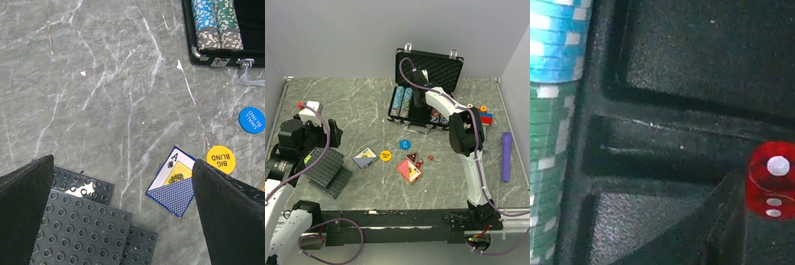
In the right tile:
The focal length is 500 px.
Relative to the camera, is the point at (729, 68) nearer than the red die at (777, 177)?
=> nope
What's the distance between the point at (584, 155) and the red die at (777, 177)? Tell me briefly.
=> Roughly 6.1 centimetres in a straight line.
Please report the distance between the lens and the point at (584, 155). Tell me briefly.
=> About 16.0 centimetres from the camera.
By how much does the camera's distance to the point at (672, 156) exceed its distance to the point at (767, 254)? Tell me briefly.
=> The gap is 9.2 centimetres.
